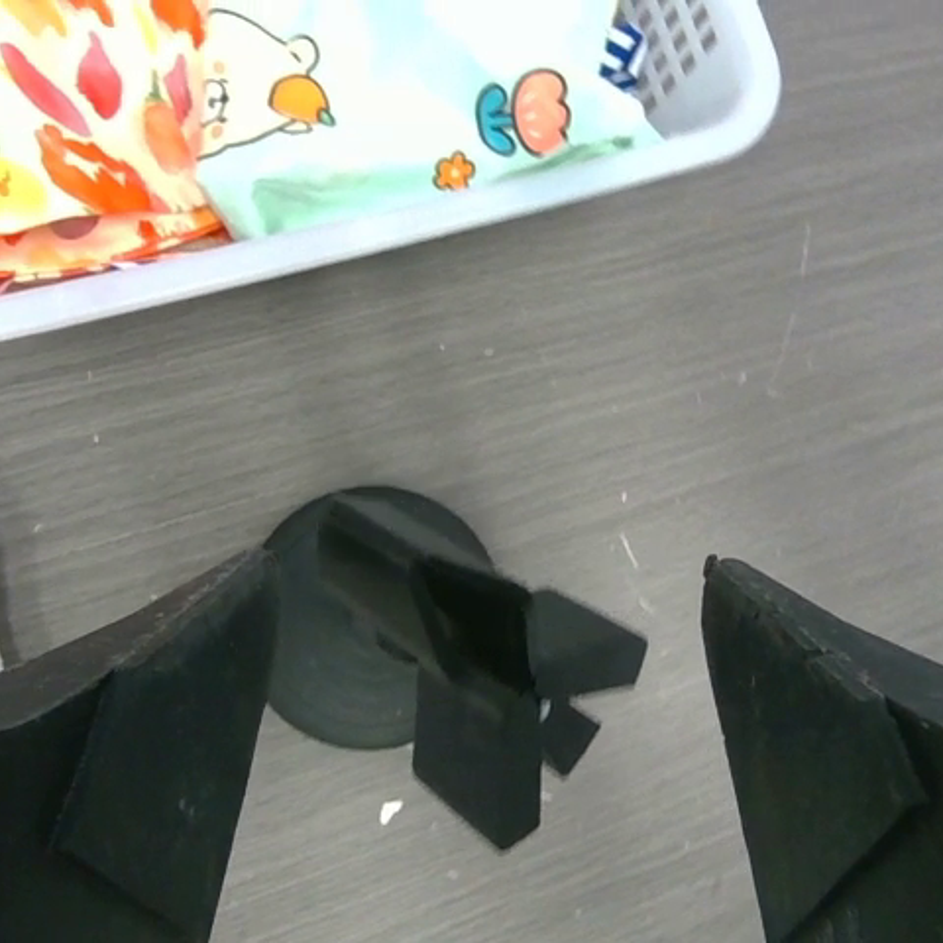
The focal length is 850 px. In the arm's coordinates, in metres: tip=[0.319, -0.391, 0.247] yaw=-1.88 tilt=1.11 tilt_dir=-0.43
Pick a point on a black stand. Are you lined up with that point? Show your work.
Black stand: at (437, 657)
Spot straight below the gripper: (488, 578)
Offset right in the image ≈ -0.010 m
Offset up in the image ≈ -0.014 m
Image right, in the arm's axes = (cos(yaw), sin(yaw)) = (cos(-1.88), sin(-1.88)) = (-0.304, -0.953)
Image up, in the arm's axes = (-sin(yaw), cos(yaw)) = (0.953, -0.304)
Move = offset right × image right + offset up × image up = -0.010 × (-0.304, -0.953) + (-0.014) × (0.953, -0.304) = (-0.010, 0.014) m
Goal = tip + move = (0.319, -0.391) + (-0.010, 0.014) = (0.309, -0.377) m
Distance to move = √((-0.010)² + 0.014²) = 0.017 m
Lined up (within 0.02 m)? 0.017 < 0.02, so yes
